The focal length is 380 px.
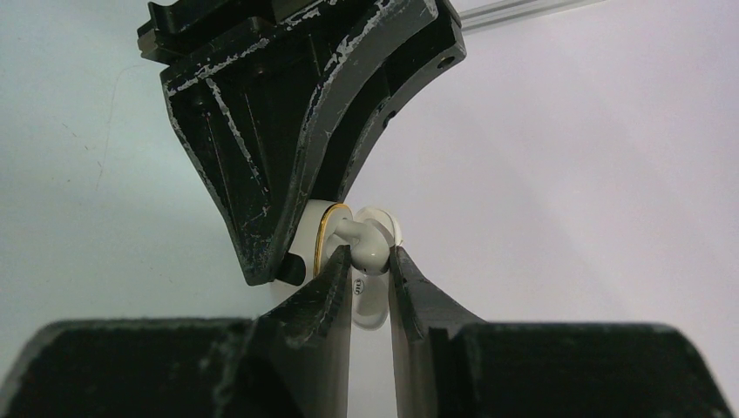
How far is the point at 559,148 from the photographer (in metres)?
0.610

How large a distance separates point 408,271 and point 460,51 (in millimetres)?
90

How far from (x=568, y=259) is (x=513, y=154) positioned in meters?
0.193

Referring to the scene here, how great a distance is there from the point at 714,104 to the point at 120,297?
0.815 meters

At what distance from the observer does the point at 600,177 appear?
575mm

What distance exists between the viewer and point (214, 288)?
52.2cm

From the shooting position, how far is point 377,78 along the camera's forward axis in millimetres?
149

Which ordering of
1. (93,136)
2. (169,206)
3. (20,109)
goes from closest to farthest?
(20,109), (93,136), (169,206)

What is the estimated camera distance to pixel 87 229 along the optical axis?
0.378 meters

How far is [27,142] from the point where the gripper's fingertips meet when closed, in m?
0.373

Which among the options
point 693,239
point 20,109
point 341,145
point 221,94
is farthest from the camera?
point 693,239

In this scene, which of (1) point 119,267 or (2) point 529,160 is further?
(2) point 529,160

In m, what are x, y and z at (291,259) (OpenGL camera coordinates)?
(-0.031, -0.019, -0.145)

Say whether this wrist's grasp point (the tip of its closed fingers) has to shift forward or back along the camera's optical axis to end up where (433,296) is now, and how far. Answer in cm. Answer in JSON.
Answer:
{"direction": "back", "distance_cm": 5.6}

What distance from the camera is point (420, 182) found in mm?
693

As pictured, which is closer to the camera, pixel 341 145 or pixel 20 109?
pixel 341 145

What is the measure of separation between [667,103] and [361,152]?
24.30 inches

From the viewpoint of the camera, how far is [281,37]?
116 millimetres

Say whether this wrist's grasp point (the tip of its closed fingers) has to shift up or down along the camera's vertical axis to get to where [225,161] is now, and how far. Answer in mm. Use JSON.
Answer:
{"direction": "up", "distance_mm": 36}

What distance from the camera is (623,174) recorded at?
1.845ft

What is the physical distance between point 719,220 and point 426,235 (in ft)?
1.333

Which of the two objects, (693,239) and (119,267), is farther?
(693,239)

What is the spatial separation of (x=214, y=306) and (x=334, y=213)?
44.7cm

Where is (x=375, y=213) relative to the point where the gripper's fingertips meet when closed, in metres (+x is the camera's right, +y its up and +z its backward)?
(0.002, 0.016, -0.007)

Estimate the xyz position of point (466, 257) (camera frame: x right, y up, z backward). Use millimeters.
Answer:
(157, -78, -625)

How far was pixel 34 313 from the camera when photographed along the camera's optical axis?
0.333 meters

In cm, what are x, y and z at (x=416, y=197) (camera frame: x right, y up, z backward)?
(8.1, 2.5, -68.7)
